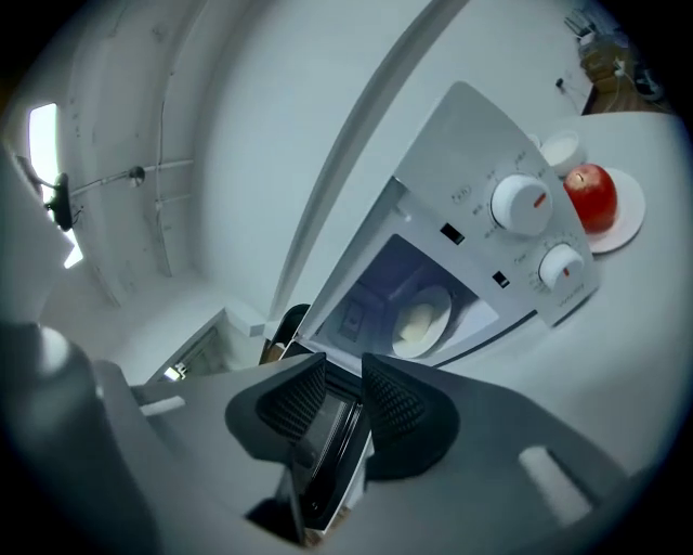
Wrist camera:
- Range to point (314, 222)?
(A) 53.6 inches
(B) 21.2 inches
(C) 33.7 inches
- (A)
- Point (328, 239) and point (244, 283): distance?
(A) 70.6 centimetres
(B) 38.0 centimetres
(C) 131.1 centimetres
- (C)
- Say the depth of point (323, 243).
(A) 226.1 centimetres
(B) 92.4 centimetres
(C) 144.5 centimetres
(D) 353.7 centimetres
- (C)
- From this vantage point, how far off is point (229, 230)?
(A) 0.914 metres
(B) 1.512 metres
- (B)
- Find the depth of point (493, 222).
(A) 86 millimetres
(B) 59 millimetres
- (A)
